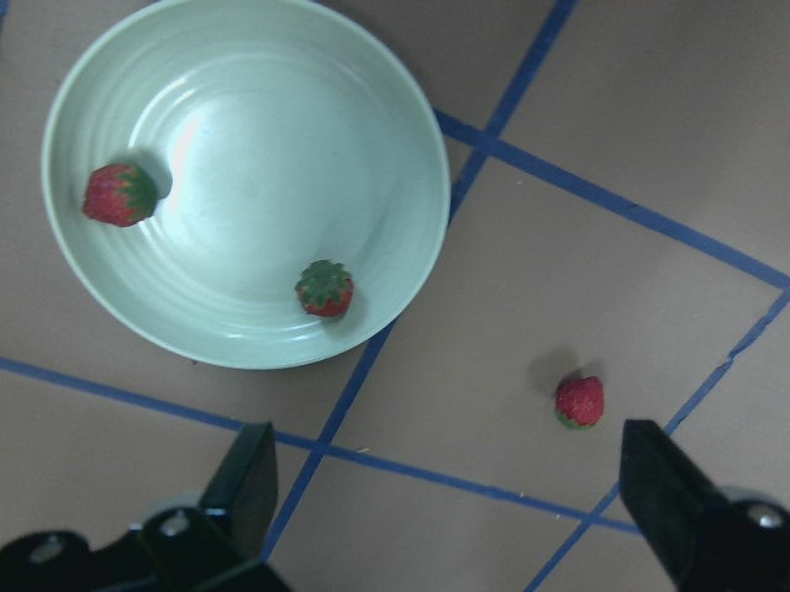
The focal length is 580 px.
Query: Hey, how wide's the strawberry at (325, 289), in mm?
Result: 31 mm or so.
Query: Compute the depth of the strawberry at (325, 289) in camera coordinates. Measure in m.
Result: 0.309 m, roughly.
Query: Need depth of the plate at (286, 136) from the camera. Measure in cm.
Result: It's roughly 29.2 cm from the lens.
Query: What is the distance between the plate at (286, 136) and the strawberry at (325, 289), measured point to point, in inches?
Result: My estimate is 3.2 in.
